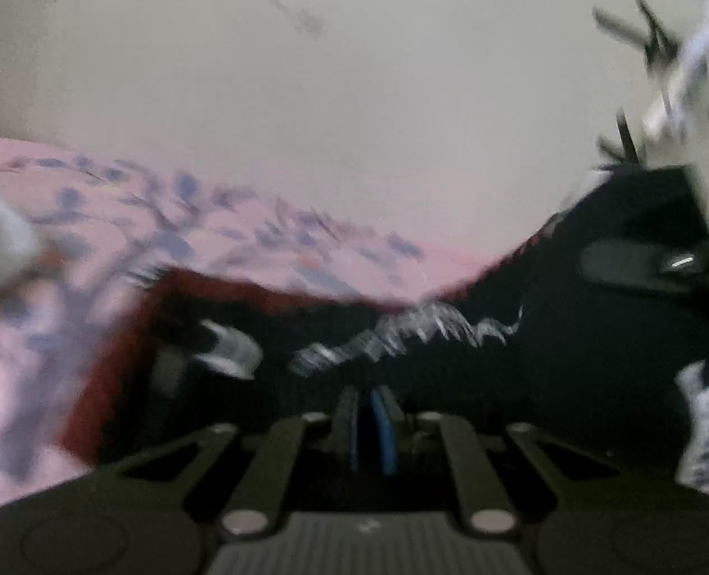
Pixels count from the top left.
Between point (x=78, y=167) and point (x=414, y=131), how much farther out is the latter, in mm?
=> 94
What's the distance from my viewpoint to point (x=244, y=204), in mm?
=> 431
Say the depth of point (x=30, y=329). (in mm)
=> 175
the depth at point (x=314, y=71), in mm?
=> 391
Tell me if point (x=490, y=80) is nearer to the camera than 600 millimetres. (yes/no)
=> yes
How far is point (x=244, y=204) from point (x=314, y=71), in mm?
=> 159
